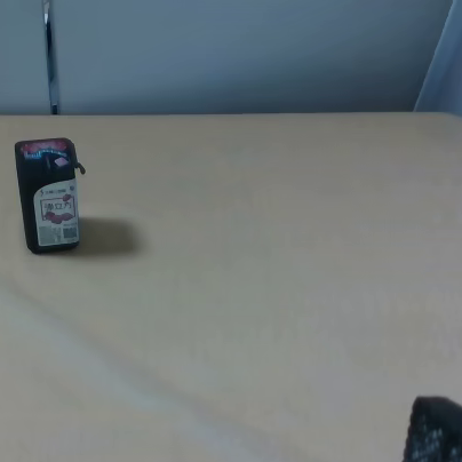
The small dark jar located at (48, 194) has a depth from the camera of 50.5 centimetres.
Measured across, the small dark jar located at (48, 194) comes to 4.0 centimetres.
